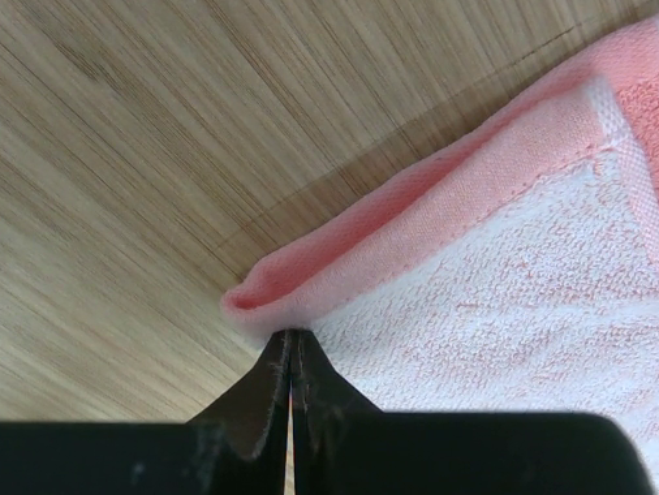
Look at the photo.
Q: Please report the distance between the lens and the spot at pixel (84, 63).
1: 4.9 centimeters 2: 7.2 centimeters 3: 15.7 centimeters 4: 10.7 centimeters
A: 4
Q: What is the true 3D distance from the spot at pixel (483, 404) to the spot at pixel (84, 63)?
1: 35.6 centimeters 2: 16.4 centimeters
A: 2
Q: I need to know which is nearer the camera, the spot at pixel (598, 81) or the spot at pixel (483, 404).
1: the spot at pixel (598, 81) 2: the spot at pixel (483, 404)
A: 1
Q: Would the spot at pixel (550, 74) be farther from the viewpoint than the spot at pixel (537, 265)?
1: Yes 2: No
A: 2
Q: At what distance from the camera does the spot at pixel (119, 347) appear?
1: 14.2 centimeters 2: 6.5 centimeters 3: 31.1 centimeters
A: 1
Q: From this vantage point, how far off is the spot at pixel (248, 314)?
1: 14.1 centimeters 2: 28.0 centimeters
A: 1
